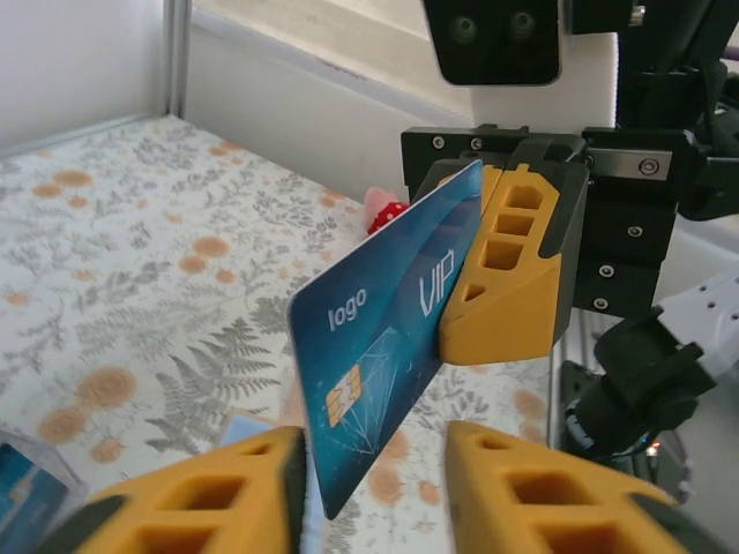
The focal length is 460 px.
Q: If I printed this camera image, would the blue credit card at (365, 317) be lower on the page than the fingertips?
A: no
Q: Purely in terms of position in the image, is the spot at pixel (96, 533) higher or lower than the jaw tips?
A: lower
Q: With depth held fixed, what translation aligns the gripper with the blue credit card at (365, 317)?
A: left 0.2 cm, up 2.7 cm
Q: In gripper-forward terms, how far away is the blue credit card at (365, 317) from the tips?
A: 0.6 cm
